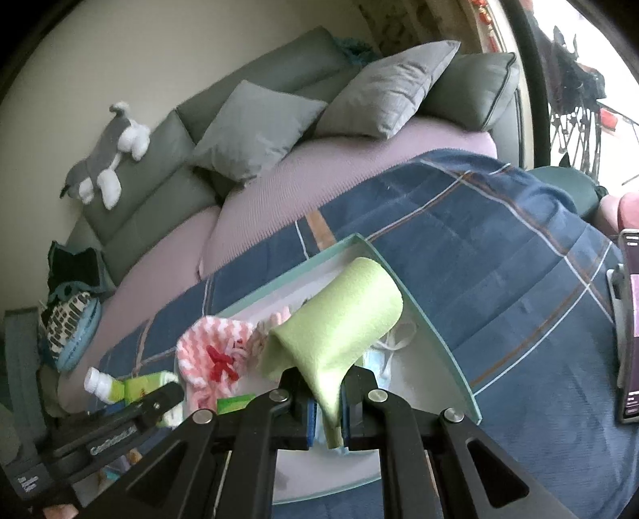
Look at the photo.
### Which is farther out, the spot at pixel column 428, row 167 or the spot at pixel column 386, row 293? Format: JSON
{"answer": "spot at pixel column 428, row 167"}

### For my depth test, please say which of the folded light-green cloth at pixel column 340, row 324 and the spot at pixel column 279, row 218 is the farther object. Format: JSON
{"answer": "spot at pixel column 279, row 218"}

### Estimate the distance from the camera to the spot at pixel column 216, row 336. [cm] Round it. Format: JSON
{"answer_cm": 27}

### Report the depth value at the spot at pixel column 525, row 377. [cm] Round it. Format: JSON
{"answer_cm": 12}

### I'd like the distance from the camera to the spot at pixel column 255, row 375. [cm] Round it. Format: JSON
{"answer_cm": 23}

### Find the depth of the spot at pixel column 354, row 339. [cm] Round it. Format: JSON
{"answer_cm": 9}

### Distance, the spot at pixel column 216, row 336 to the folded light-green cloth at pixel column 340, row 324 in cm? Round it. Format: JSON
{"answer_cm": 23}

### Measure the straight-line distance from the spot at pixel column 255, row 375 to the spot at pixel column 354, row 339. [cm] Round it. Format: JSON
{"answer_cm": 19}

